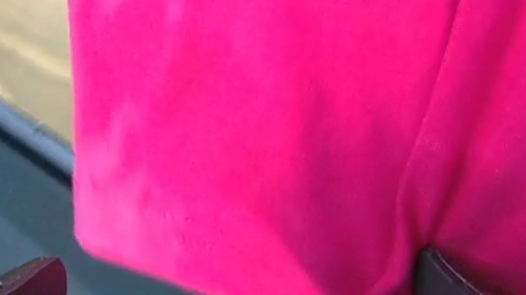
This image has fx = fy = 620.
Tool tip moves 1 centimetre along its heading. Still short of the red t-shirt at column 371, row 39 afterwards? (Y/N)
Y
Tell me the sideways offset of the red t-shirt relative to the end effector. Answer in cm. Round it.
3 centimetres right
